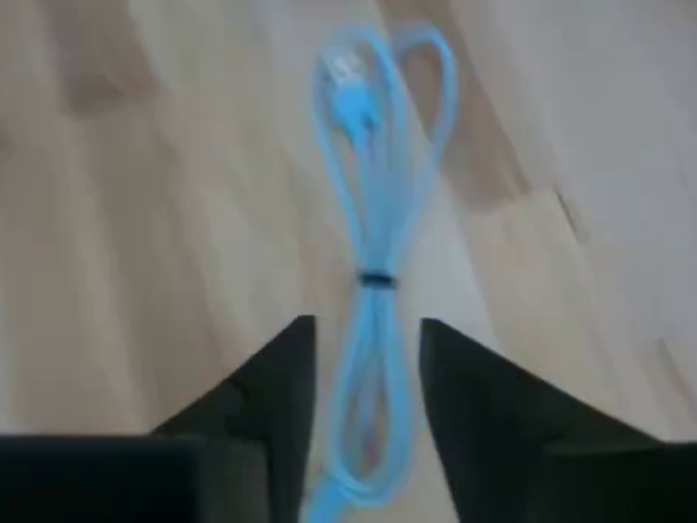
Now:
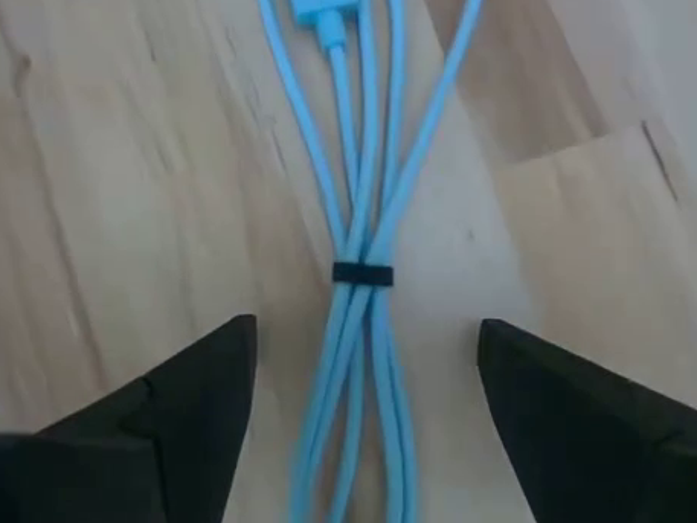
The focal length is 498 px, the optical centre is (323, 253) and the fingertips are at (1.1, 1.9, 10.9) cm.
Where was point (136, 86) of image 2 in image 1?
[235, 163]
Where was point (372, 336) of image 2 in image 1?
[382, 325]
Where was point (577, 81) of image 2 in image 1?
[512, 159]
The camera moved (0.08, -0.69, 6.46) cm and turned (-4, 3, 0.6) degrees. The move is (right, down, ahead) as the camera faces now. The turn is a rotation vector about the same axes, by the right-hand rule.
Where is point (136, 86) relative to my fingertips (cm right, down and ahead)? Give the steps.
Same point in image 1: (235, 163)
Lens distortion: small
With the camera's turn undone = (235, 163) rotated by (4, -3, -0.6) degrees = (205, 126)
Disparity in x = 205 - 136 = 69 px
Pixels from centre = 205 - 323 = -118 px
Depth = (focal length * move right - pixels from centre * move ahead) / disparity = (498 * 0.08 - (-118) * 6.46) / 69 = (39.84 - (-762.28)) / 69 = 802.12 / 69 = 11.6 cm
Right of the camera = (x - centre x) * depth / focal length = (136 - 323) * 11.6 / 498 = -4.4 cm
Down from the camera = (y - centre y) * depth / focal length = (86 - 253) * 11.6 / 498 = -3.9 cm
Offset = (right, down, depth) - fingertips = (-4.4, -3.9, 11.6) - (1.1, 1.9, 10.9) = (-5.5, -5.8, 0.7) cm
Between the fingers? no
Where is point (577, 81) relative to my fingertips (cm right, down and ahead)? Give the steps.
Same point in image 1: (512, 159)
Lens distortion: small
With the camera's turn undone = (512, 159) rotated by (4, -3, -0.6) degrees = (484, 123)
Disparity in x = 484 - 577 = -93 px
Pixels from centre = 484 - 323 = 161 px
Depth = (focal length * move right - pixels from centre * move ahead) / disparity = (498 * 0.08 - 161 * 6.46) / (-93) = (39.84 - 1040.06) / (-93) = -1000.22 / (-93) = 10.8 cm
Right of the camera = (x - centre x) * depth / focal length = (577 - 323) * 10.8 / 498 = 5.5 cm
Down from the camera = (y - centre y) * depth / focal length = (81 - 253) * 10.8 / 498 = -3.7 cm
Offset = (right, down, depth) - fingertips = (5.5, -3.7, 10.8) - (1.1, 1.9, 10.9) = (4.4, -5.6, -0.1) cm
Between the fingers? no
